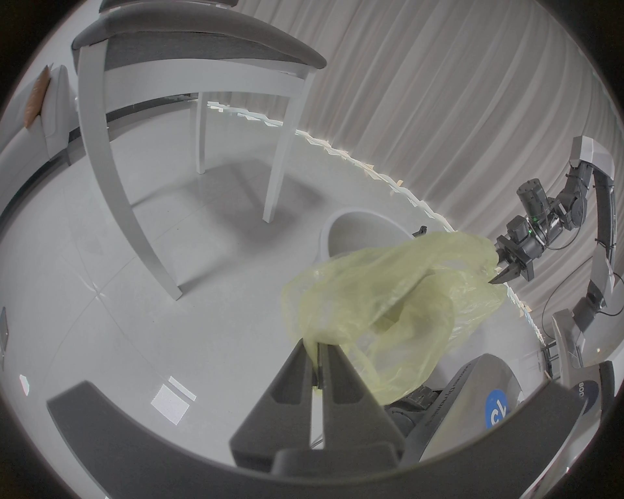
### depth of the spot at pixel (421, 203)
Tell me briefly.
Roughly 116.6 cm from the viewpoint.

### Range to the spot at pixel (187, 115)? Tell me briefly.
Estimated at 92.8 cm.

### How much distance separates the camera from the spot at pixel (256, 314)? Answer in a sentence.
I'd estimate 34.7 cm.

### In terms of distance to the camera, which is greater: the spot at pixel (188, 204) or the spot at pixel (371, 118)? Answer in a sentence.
The spot at pixel (371, 118) sits farther back.

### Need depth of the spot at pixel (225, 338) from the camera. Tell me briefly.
Maybe 29.3 cm.

